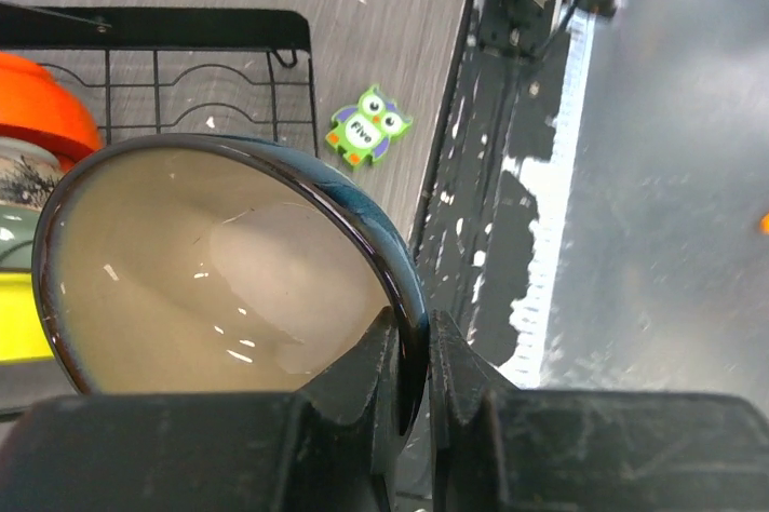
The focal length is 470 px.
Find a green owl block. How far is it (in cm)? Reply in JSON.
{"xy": [370, 122], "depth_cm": 40.6}
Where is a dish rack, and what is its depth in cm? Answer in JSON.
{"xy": [170, 69], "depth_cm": 39.6}
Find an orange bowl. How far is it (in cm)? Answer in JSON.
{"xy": [17, 106], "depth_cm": 28.5}
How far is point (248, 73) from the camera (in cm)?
41.5
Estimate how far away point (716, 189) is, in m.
0.470
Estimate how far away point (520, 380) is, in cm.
40.8
